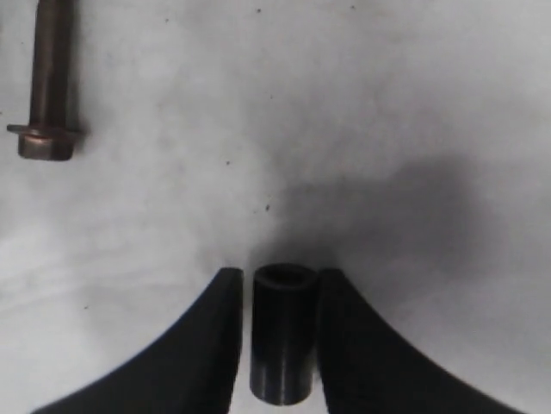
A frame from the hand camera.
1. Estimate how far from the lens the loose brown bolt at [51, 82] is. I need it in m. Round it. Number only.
0.12
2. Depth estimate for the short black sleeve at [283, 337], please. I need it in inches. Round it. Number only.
4
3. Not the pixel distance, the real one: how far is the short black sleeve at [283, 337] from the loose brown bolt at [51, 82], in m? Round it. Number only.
0.09
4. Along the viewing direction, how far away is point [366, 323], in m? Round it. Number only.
0.09
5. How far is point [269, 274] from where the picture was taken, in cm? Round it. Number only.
11
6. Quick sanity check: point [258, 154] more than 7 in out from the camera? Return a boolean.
false
